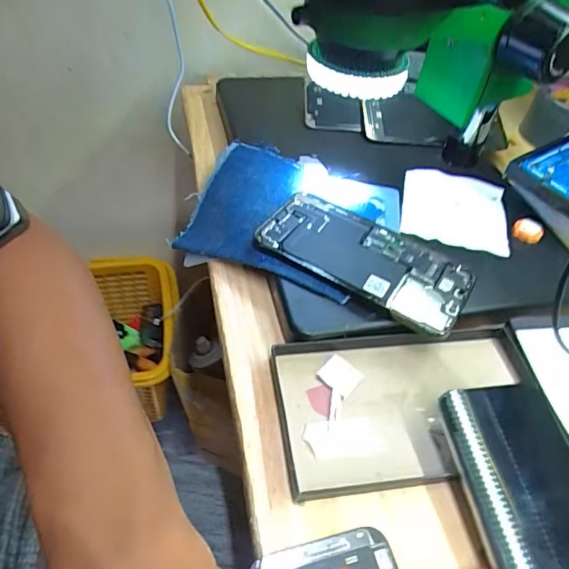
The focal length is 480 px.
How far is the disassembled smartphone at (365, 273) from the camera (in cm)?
36.2
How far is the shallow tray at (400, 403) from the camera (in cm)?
31.0
